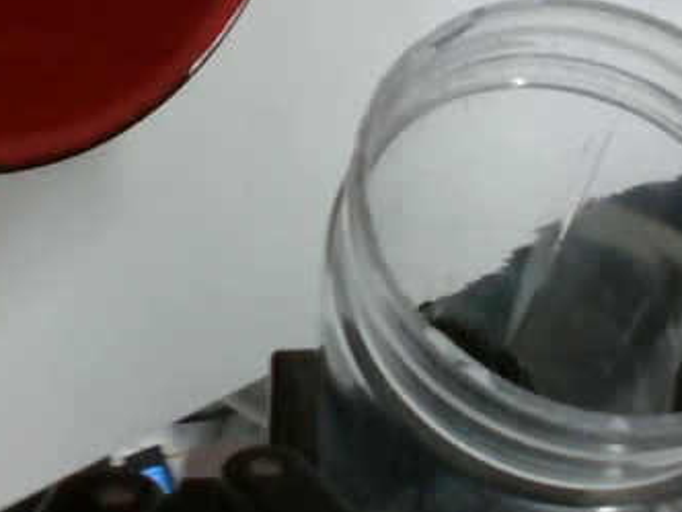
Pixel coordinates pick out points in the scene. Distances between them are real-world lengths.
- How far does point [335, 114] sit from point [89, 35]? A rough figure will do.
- Approximately 17cm
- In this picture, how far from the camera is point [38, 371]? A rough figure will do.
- Approximately 38cm
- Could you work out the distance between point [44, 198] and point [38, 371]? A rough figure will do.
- Approximately 6cm
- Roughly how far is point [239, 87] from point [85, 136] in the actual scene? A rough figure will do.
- Approximately 14cm
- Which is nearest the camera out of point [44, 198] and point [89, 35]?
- Point [89, 35]
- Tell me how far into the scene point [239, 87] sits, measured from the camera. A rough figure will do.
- Approximately 40cm
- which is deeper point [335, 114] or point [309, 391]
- Point [335, 114]
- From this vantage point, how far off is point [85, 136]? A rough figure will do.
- Approximately 27cm
